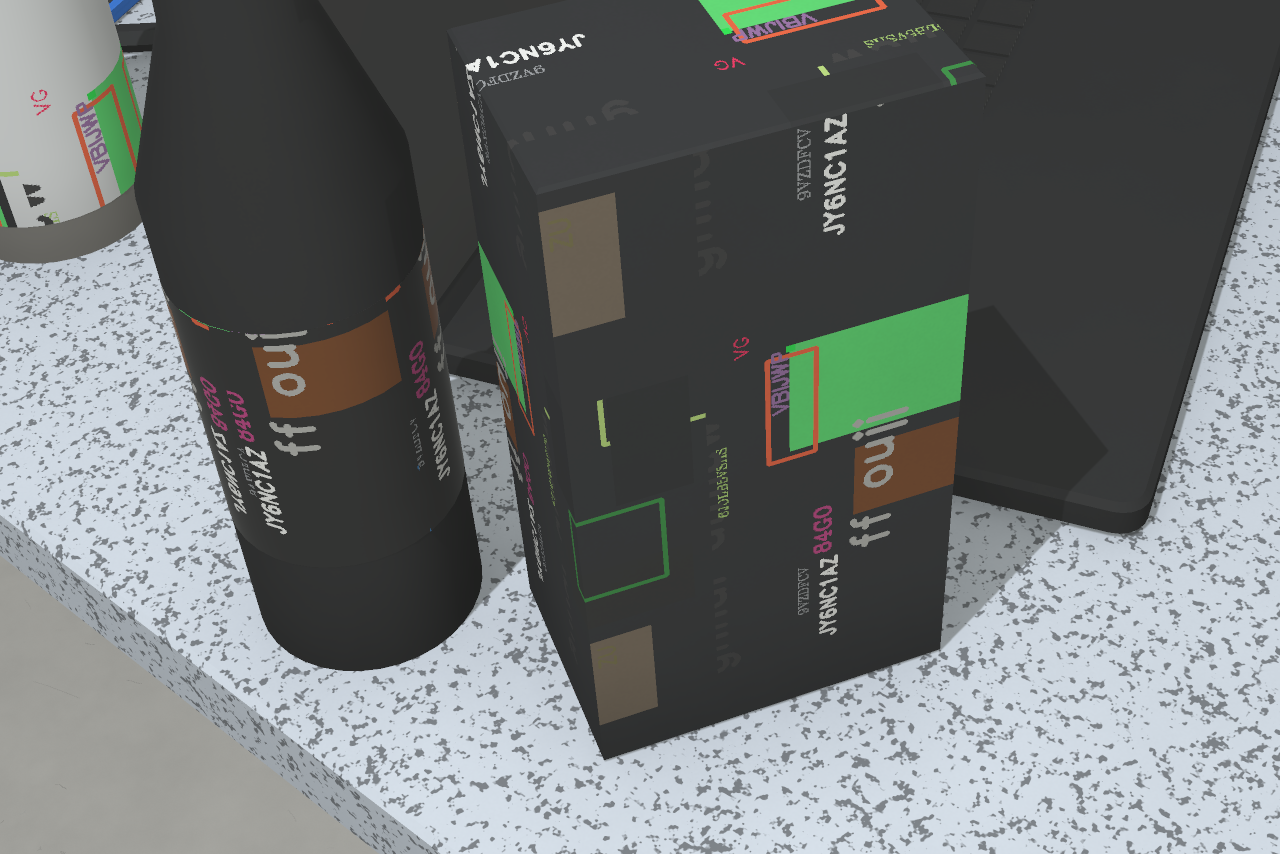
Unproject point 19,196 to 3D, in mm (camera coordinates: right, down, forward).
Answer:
(-196, -73, 599)

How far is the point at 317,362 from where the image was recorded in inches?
16.31

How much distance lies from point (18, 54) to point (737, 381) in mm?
289

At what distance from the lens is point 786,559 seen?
1.428ft

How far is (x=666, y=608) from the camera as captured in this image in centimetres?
43.2

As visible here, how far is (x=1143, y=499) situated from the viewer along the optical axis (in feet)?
1.637

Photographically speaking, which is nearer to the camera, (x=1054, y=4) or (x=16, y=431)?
(x=16, y=431)

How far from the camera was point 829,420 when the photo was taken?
41.0 cm

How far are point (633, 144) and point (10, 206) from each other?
12.64 inches

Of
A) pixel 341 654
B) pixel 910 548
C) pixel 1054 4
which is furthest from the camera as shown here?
pixel 1054 4

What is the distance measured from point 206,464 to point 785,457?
20.6cm

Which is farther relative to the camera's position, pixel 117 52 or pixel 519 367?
pixel 117 52

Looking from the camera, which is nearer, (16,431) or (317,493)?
(317,493)

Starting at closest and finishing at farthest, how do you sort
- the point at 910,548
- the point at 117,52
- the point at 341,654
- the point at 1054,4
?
the point at 910,548 < the point at 341,654 < the point at 117,52 < the point at 1054,4

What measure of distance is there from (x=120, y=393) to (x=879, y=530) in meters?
0.251

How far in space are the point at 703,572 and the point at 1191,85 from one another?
30.3 cm

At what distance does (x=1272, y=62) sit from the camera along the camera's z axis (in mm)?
639

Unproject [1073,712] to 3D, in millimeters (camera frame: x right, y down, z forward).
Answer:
(106, 70, 464)

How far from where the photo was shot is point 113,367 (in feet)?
1.899

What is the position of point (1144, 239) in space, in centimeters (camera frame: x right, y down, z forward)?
(15.3, -5.7, 57.5)

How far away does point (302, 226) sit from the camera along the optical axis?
39.1 centimetres

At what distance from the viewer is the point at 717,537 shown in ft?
1.384

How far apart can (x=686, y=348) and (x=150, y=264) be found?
0.290 meters
